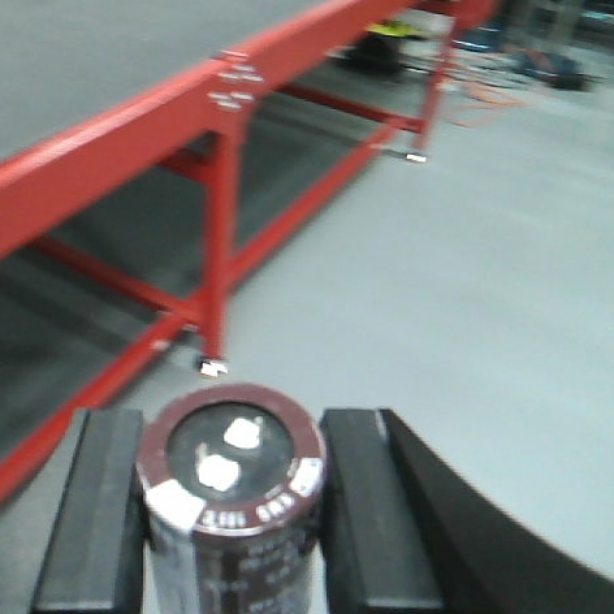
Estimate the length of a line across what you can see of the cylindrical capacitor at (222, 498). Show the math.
True size ≈ 2.7 cm
Edges: (146, 498), (318, 498)
Apparent size = 318 - 146 = 172 px
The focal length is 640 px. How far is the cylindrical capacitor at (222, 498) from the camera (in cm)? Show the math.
Depth = focal length * true size / apparent size = 640 * 2.7 / 172 = 10.0 cm
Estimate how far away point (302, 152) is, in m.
2.303
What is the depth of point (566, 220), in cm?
205.0
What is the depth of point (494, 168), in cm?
228.2
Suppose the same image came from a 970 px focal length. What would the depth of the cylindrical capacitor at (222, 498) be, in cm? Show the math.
Depth = focal length * true size / apparent size = 970 * 2.7 / 172 = 15.2 cm
